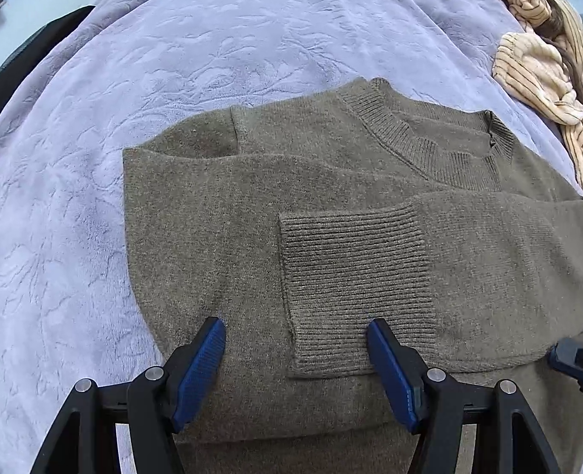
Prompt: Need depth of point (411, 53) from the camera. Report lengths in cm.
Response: 21.5 centimetres

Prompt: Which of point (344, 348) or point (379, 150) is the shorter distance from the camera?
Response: Point (344, 348)

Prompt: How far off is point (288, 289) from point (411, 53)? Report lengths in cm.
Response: 28.2 centimetres

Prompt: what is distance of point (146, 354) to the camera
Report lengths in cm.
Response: 10.4 centimetres

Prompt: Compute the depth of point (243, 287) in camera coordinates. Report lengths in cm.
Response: 11.2 centimetres

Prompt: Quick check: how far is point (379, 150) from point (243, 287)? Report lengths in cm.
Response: 11.5 centimetres

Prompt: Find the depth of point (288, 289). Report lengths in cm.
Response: 11.3 centimetres

